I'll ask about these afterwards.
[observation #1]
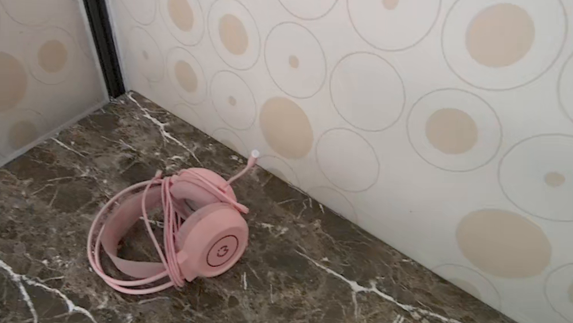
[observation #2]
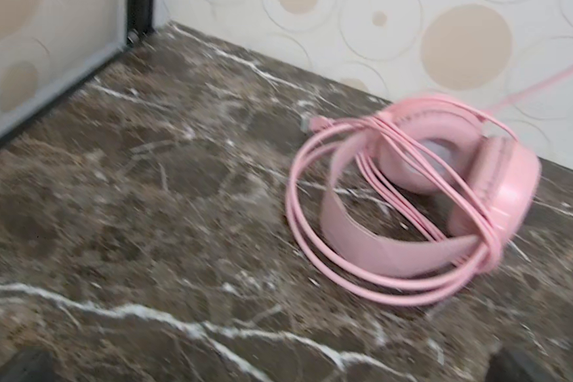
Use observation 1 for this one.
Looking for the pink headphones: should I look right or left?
left

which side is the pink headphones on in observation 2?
right

